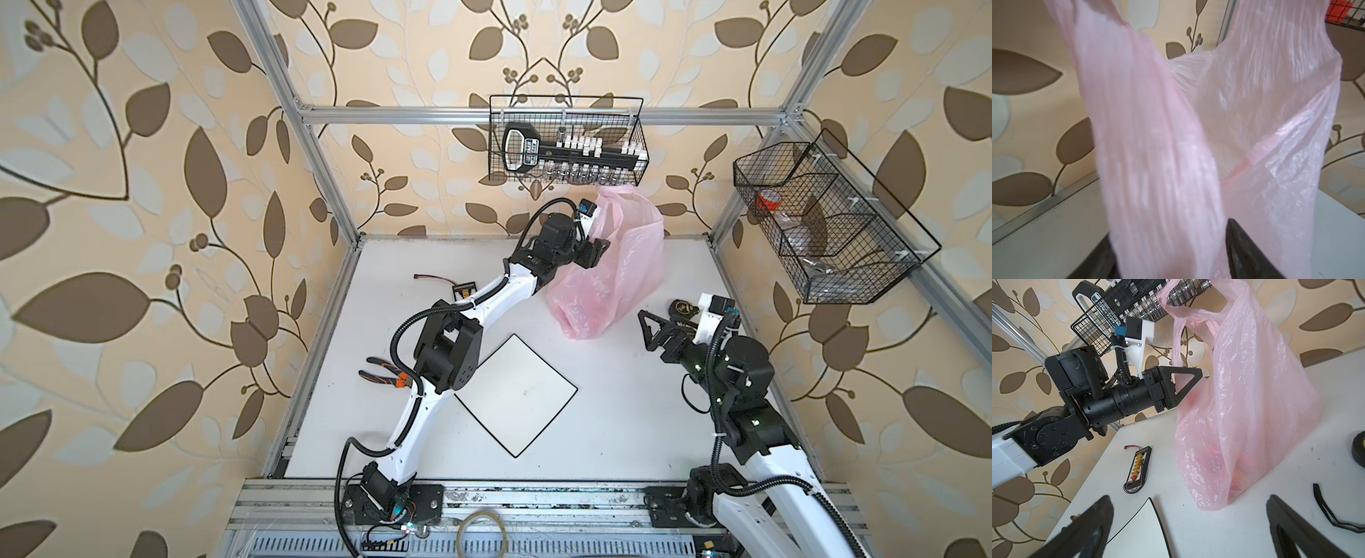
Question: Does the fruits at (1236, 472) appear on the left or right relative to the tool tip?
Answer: Right.

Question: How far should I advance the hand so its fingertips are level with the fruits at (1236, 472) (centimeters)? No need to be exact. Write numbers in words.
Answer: Fifteen centimetres.

